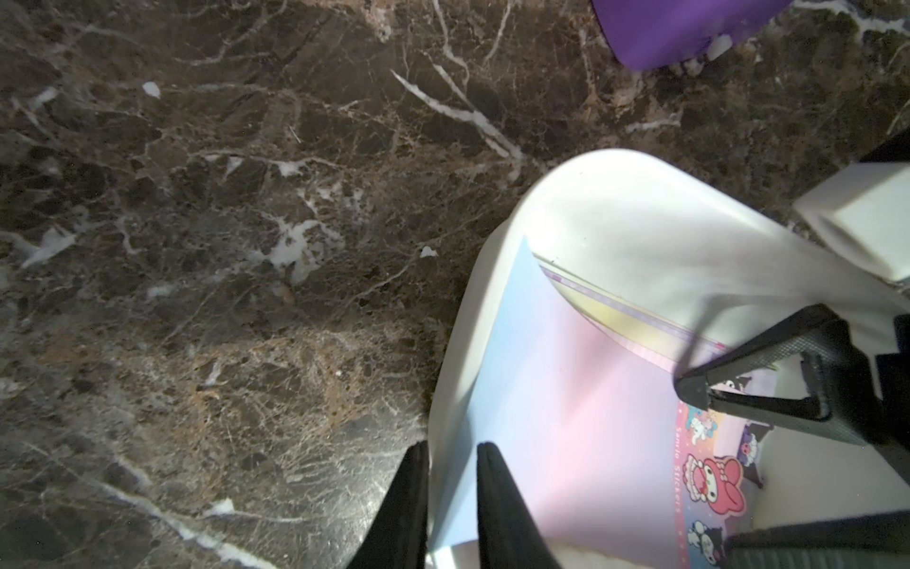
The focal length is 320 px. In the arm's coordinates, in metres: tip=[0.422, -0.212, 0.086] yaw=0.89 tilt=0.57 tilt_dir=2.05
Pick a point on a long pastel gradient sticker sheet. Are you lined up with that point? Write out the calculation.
Long pastel gradient sticker sheet: pixel (608, 449)
Where the gripper would land: (413, 388)
Error right in the image ≈ 0.108 m
Error up in the image ≈ -0.036 m
Image right, in the arm's axes = (cos(yaw), sin(yaw)) = (cos(0.89), sin(0.89)) = (0.629, 0.777)
Image up, in the arm's axes = (-sin(yaw), cos(yaw)) = (-0.777, 0.629)
Move = error right * image right + error up * image up = 0.108 * (0.629, 0.777) + (-0.036) * (-0.777, 0.629) = (0.096, 0.061) m
New position = tip + move = (0.422, -0.212) + (0.096, 0.061) = (0.518, -0.151) m
Distance to move = sqrt(0.096^2 + 0.061^2) = 0.114 m
Lined up (within 0.02 m)? 0.114 >= 0.02, so no
